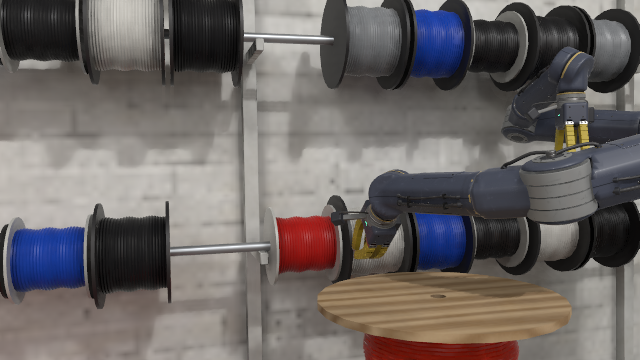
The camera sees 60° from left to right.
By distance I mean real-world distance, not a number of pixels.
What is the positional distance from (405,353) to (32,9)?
1051 millimetres

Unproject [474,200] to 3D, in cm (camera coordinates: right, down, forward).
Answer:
(25.5, 3.4, 91.5)

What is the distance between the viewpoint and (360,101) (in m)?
1.69

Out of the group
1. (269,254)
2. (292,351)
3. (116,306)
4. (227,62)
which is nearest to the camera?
(227,62)

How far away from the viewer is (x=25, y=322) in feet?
4.81

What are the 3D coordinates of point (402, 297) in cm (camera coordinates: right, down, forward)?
(14.2, 20.2, 95.4)

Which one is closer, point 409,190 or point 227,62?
point 409,190

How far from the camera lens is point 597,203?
86.7 cm

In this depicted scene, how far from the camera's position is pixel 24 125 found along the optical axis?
4.763 feet

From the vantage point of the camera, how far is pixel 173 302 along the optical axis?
1.56m

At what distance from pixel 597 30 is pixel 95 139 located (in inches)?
56.25

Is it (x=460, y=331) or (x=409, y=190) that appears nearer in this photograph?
(x=460, y=331)

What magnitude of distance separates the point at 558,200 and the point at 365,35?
72.3 cm

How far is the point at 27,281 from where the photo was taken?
4.040 ft

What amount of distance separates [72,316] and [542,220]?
1.24 m

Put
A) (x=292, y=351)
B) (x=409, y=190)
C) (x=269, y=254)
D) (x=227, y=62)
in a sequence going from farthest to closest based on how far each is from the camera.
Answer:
(x=292, y=351), (x=269, y=254), (x=227, y=62), (x=409, y=190)

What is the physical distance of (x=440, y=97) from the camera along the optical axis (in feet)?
5.77

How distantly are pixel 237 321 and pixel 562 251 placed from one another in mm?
950

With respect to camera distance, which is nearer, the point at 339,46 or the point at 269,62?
the point at 339,46

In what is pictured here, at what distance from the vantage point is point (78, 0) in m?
1.21

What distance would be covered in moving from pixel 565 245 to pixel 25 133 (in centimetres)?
149.6

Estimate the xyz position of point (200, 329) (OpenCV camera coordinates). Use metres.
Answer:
(-0.341, 0.427, 1.585)

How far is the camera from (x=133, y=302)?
1.54 m
